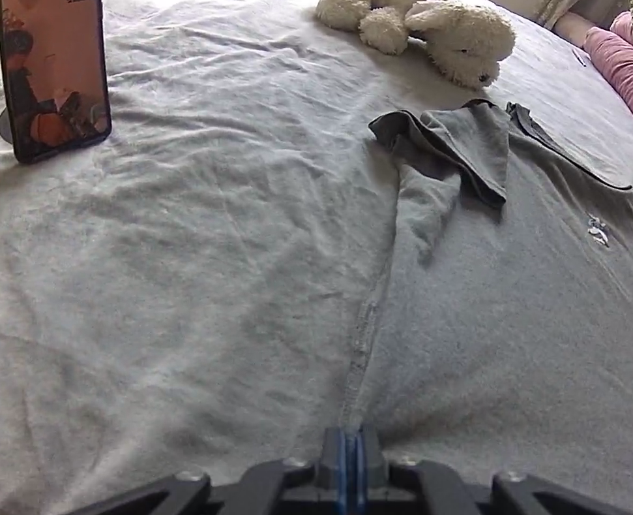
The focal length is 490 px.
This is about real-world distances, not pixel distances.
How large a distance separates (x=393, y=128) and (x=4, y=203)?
0.313 m

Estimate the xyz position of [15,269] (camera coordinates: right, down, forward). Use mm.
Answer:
(-161, 1, 225)

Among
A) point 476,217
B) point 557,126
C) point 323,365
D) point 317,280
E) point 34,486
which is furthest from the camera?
point 557,126

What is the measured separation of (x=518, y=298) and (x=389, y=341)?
126 millimetres

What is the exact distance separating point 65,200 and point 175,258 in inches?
3.31

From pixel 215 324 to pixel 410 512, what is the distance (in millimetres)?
164

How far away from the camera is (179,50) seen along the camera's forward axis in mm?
447

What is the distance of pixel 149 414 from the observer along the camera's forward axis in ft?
0.640

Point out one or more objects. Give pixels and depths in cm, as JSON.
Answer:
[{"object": "grey bedsheet", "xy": [125, 269], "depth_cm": 24.8}, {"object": "phone", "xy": [53, 40], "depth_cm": 27.1}, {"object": "white plush toy", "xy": [418, 20], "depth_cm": 56.9}, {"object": "grey short-sleeved polo shirt", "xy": [549, 282], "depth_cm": 35.7}]

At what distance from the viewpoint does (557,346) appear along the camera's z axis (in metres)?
0.308

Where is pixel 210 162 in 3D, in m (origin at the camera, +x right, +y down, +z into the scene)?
(-0.073, -0.066, 0.326)

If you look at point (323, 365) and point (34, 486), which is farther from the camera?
point (323, 365)

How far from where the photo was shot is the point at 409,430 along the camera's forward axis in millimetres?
232

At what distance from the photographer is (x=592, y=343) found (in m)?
0.325

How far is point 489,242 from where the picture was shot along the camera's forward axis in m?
0.366

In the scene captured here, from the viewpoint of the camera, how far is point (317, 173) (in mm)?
355

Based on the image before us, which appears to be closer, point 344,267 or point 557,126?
point 344,267

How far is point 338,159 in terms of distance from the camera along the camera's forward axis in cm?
37.7
